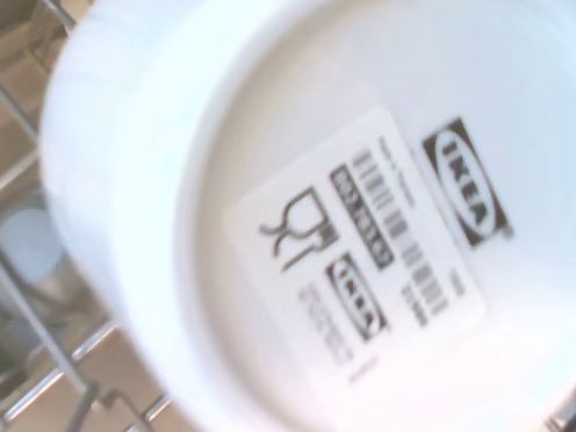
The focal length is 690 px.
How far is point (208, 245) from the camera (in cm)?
9.5
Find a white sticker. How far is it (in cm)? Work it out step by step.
Location: (342, 240)
Opposite edges: (300, 159), (401, 360)
Size in the image = sqrt((401 - 300)**2 + (360 - 159)**2) = 225 px
Physical size ~ 3.4 cm
Distance from the camera = focal length * physical size / size in the image = 690 * 3.4 / 225 = 10.4 cm
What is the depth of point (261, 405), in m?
0.098
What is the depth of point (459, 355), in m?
0.106
